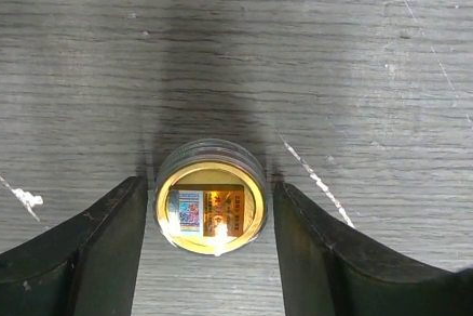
0.02 meters of clearance, enough for the small amber vial at (210,202)? (yes/no)
no
Depth to the small amber vial at (210,202), please. Report lengths in m. A rough figure will do.
approximately 0.14 meters
